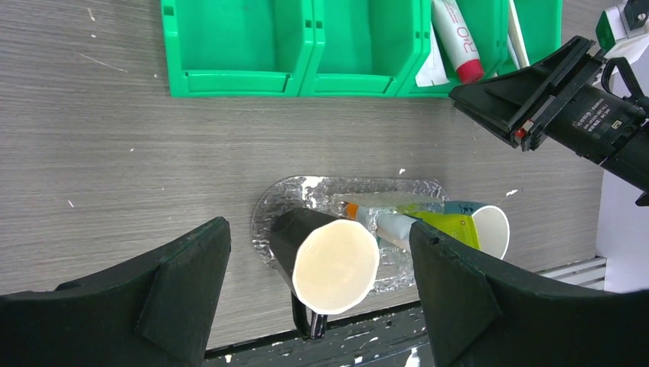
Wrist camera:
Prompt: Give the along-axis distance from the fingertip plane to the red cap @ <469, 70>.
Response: 27.4cm.

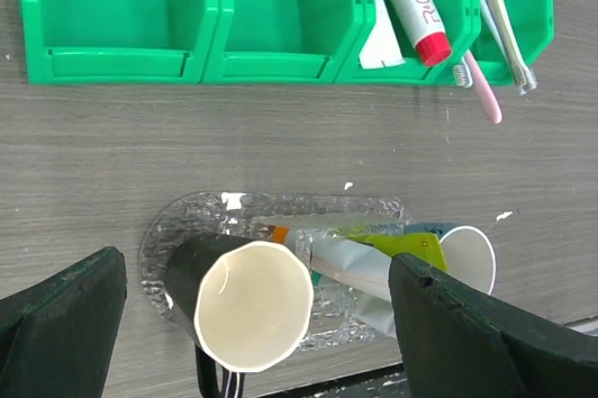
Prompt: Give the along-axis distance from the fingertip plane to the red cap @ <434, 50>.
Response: 29.6cm.

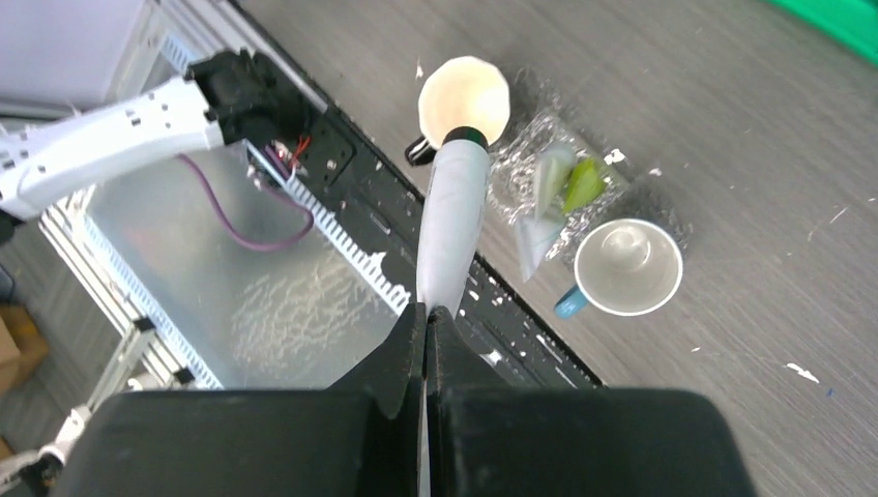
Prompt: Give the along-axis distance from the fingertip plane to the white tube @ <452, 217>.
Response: 3.0cm.

